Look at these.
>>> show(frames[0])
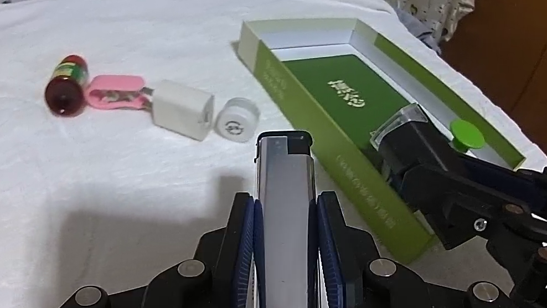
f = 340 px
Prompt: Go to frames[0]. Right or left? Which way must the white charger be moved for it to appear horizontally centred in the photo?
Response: right

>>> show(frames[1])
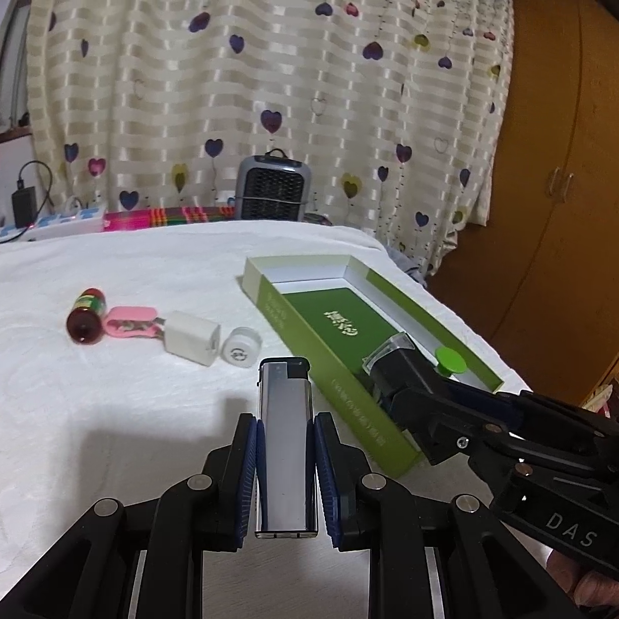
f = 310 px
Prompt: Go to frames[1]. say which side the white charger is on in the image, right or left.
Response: left

